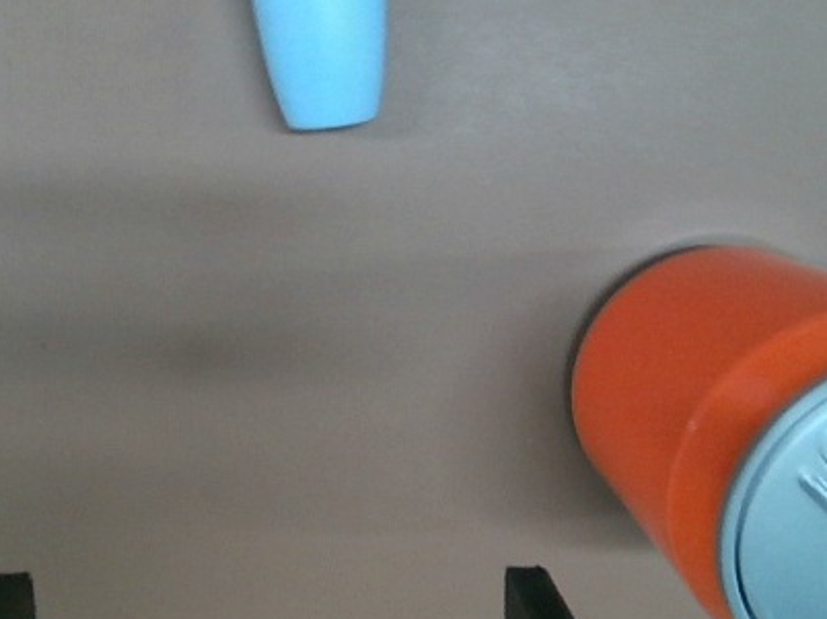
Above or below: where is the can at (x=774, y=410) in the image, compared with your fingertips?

The can at (x=774, y=410) appears above the fingertips in the image.

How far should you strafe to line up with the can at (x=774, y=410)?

The TCP must translate sideways to align with the can at (x=774, y=410), by 19.9 cm right.

